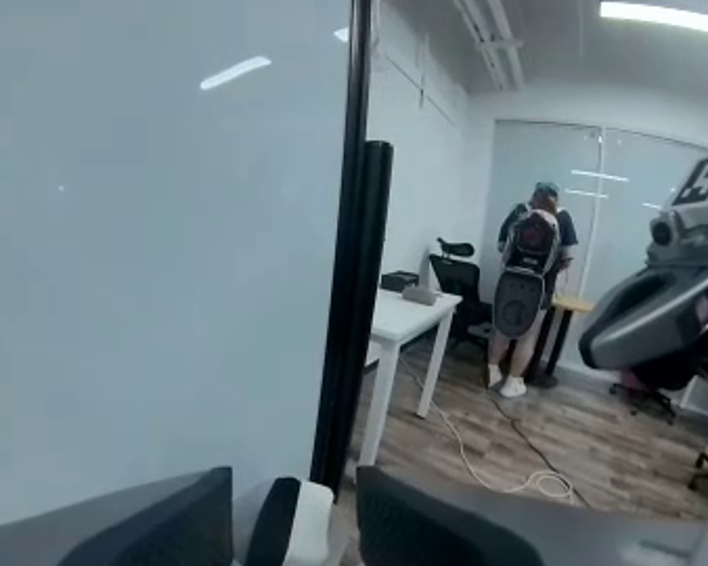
Query: 2000 mm — is the point at column 447, row 279 closer than that to the camera?
Result: No
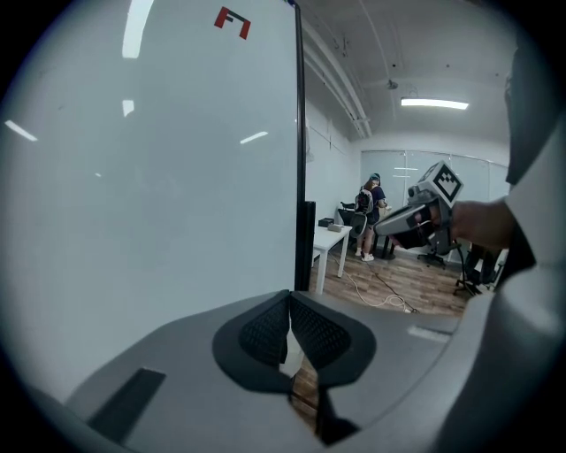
Query: 100 mm — is the point at column 303, row 105 closer than that to the camera?
Result: No
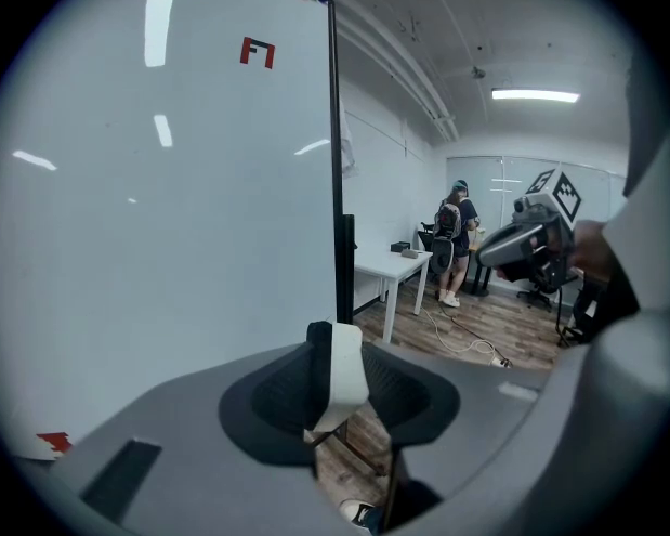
Query: 300 mm — is the point at column 319, row 229 closer than that to the camera?
Result: Yes
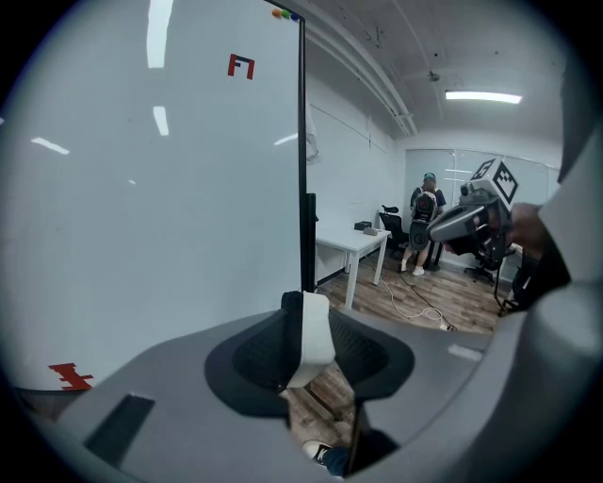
Query: 200 mm — is the eraser at column 314, row 337 closer than that to the camera?
Result: Yes
